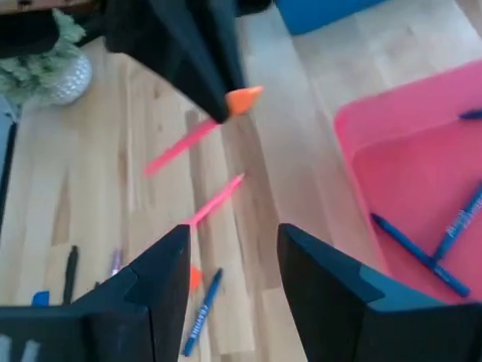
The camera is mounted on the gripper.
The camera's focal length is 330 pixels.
**Question:** If the blue pen located at <467, 214> slid into the pink pencil located at <228, 189>, which way would the pink pencil located at <228, 189> get knocked from the camera's view, right or left?
**Answer:** Left

**Question:** In the camera's view, should the gripper head left or right to get from the pink pencil located at <228, 189> to the blue pen located at <467, 214>?
**Answer:** Right

